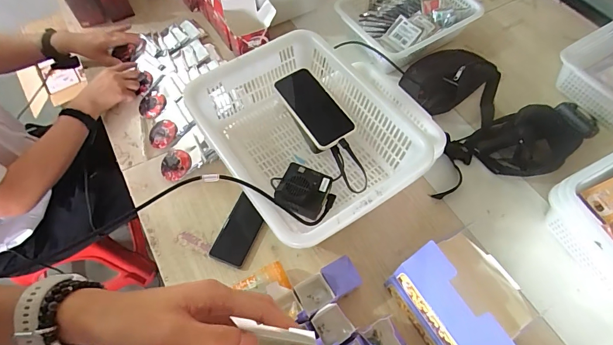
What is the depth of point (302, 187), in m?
0.548
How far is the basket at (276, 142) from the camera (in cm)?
59.9
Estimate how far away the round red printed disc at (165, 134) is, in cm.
86.1
